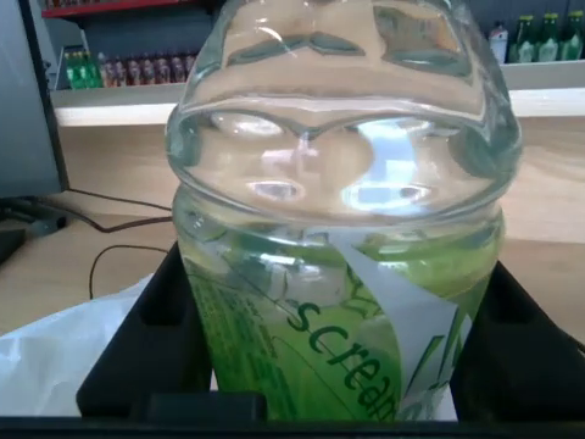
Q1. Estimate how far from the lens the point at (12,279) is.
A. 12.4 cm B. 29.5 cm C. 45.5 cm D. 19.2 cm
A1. C

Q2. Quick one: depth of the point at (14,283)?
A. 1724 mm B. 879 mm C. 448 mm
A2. C

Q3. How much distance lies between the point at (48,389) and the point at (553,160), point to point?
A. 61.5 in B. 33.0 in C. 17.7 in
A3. C

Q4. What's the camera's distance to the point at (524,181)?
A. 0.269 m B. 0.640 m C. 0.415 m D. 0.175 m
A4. C

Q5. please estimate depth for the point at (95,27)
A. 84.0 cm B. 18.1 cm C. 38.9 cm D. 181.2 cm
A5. D

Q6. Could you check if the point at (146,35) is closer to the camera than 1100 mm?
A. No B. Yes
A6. A

